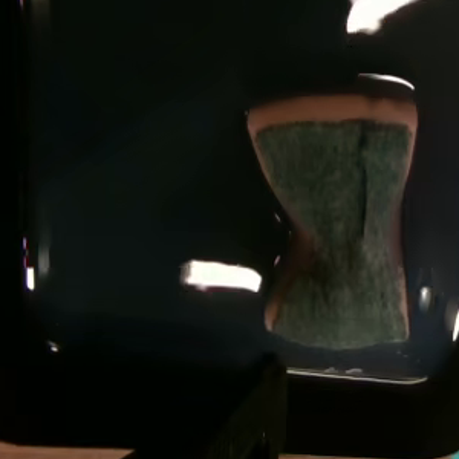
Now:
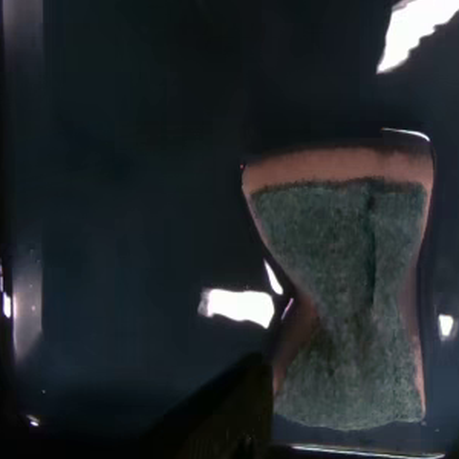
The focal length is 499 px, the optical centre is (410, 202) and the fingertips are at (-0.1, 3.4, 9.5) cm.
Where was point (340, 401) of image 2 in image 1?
[334, 322]
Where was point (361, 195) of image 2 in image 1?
[355, 134]
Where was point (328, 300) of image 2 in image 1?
[323, 230]
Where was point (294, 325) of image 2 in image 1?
[292, 255]
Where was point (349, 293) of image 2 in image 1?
[343, 223]
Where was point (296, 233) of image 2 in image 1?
[296, 168]
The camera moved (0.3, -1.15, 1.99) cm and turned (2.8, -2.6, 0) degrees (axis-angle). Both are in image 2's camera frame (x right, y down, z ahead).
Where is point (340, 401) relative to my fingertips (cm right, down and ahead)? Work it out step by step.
Match in image 1: (334, 322)
Lens distortion: small
Corrected for the turn = (334, 322) rotated by (-2.8, 2.6, 0) degrees = (356, 347)
Parallax in y = 347 - 401 = -54 px
Pixels from centre = 347 - 202 = 145 px
Depth = (focal length * move down - pixels from centre * move ahead) / parallax = (499 * (-1.15) - 145 * 1.99) / (-54) = (-573.85 - 288.55) / (-54) = -862.4 / (-54) = 16.0 cm
Right of the camera = (x - centre x) * depth / focal length = (340 - 410) * 16.0 / 499 = -2.2 cm
Down from the camera = (y - centre y) * depth / focal length = (401 - 202) * 16.0 / 499 = 6.4 cm
Offset = (right, down, depth) - fingertips = (-2.2, 6.4, 16.0) - (-0.1, 3.4, 9.5) = (-2.1, 3.0, 6.5) cm
If I closed now, would that point be between the fingertips? no
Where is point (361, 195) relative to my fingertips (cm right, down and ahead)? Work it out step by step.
Match in image 1: (355, 134)
Lens distortion: small
Corrected for the turn = (355, 134) rotated by (-2.8, 2.6, 0) degrees = (378, 159)
Parallax in y = 159 - 195 = -36 px
Pixels from centre = 159 - 202 = -43 px
Depth = (focal length * move down - pixels from centre * move ahead) / parallax = (499 * (-1.15) - (-43) * 1.99) / (-36) = (-573.85 - (-85.57)) / (-36) = -488.28 / (-36) = 13.6 cm
Right of the camera = (x - centre x) * depth / focal length = (361 - 410) * 13.6 / 499 = -1.3 cm
Down from the camera = (y - centre y) * depth / focal length = (195 - 202) * 13.6 / 499 = -0.2 cm
Offset = (right, down, depth) - fingertips = (-1.3, -0.2, 13.6) - (-0.1, 3.4, 9.5) = (-1.2, -3.6, 4.1) cm
If I closed now, would that point be between the fingertips? no
